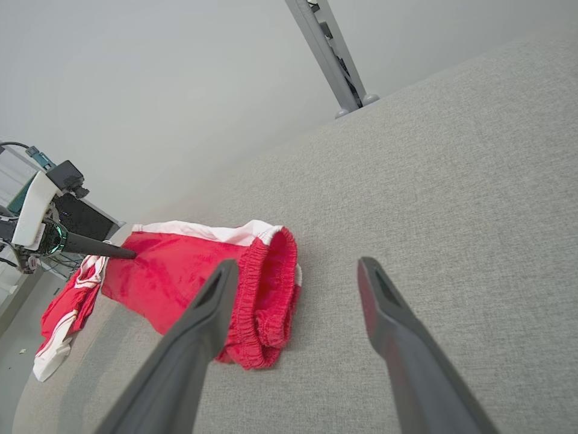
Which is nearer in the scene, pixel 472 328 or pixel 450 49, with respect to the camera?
pixel 472 328

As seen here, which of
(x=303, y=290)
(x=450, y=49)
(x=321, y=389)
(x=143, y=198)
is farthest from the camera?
(x=143, y=198)

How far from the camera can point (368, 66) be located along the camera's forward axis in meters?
0.643

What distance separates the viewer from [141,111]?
783mm

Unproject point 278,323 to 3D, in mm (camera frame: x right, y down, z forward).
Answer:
(-8, 82, 229)

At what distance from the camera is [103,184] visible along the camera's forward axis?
3.338 ft

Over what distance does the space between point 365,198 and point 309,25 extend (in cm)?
47.4

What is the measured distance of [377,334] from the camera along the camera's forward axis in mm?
82

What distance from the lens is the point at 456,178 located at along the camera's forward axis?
254 millimetres

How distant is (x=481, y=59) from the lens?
0.358 metres

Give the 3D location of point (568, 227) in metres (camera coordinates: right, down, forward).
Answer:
(0.181, 0.007, 0.185)

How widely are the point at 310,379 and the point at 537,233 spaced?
18.8 centimetres

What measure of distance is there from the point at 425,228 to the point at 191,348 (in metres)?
0.217

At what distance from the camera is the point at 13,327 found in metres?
1.790

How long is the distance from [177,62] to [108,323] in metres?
0.562

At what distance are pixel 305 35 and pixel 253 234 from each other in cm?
50.4

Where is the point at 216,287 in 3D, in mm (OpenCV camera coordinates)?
(-22, 21, 89)

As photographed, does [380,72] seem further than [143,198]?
No

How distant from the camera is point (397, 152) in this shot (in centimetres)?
31.6

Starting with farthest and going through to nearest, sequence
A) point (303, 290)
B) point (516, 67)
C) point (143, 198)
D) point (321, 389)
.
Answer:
point (143, 198) > point (516, 67) > point (303, 290) > point (321, 389)

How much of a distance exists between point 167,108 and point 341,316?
2.411ft

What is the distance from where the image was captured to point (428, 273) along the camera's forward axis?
21.6cm

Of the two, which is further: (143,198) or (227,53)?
(143,198)
